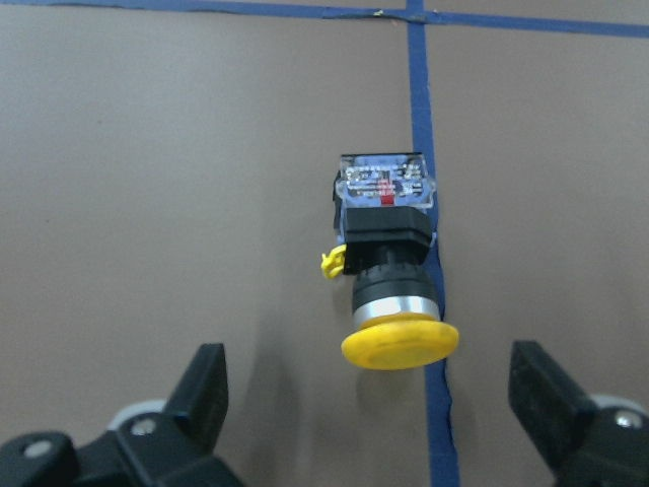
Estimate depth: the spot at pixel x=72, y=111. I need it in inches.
8.6 inches

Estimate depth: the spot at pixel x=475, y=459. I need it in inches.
6.4 inches

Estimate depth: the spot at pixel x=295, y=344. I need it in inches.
7.0 inches

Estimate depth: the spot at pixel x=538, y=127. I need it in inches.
9.0 inches

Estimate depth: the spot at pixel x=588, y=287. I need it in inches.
7.6 inches

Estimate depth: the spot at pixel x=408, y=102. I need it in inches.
9.1 inches

